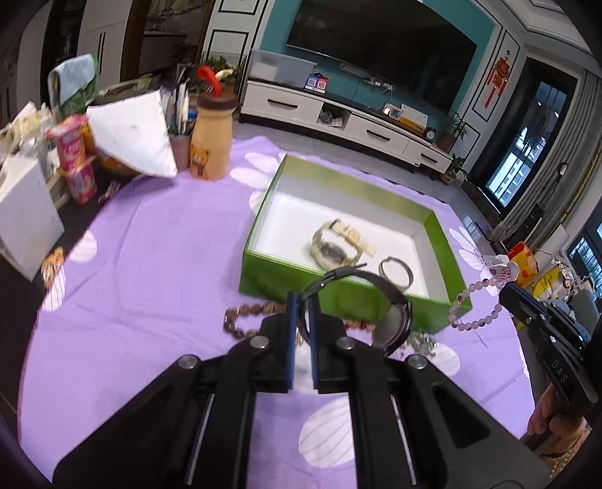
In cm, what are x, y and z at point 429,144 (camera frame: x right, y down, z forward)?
(120.3, -88.3, 179.7)

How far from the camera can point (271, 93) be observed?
1.48m

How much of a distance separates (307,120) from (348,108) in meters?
0.35

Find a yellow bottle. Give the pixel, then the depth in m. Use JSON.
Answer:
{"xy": [211, 139], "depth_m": 0.310}

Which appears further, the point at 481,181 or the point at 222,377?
the point at 481,181

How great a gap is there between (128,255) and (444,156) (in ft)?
8.18

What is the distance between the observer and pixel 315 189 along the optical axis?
1.214ft

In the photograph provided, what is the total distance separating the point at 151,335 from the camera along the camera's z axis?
6.80 inches

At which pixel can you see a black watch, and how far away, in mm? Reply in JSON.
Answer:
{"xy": [392, 319], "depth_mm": 130}

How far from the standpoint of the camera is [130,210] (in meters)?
0.26

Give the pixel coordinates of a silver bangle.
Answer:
(395, 272)

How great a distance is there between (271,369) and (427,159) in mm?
2376

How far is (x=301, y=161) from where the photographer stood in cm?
33.8

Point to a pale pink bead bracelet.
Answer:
(475, 304)

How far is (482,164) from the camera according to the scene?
217.3 cm

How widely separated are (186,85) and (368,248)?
0.40 m

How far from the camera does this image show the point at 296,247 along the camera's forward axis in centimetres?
30.9

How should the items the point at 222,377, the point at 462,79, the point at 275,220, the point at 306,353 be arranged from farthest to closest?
the point at 462,79 > the point at 275,220 > the point at 306,353 > the point at 222,377

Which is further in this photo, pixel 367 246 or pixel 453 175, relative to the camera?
pixel 453 175

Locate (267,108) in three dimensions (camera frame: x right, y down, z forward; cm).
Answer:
(-26.0, -100.6, 157.2)

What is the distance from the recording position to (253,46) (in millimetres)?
1403

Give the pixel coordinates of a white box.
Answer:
(26, 214)

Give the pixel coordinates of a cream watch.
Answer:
(336, 244)
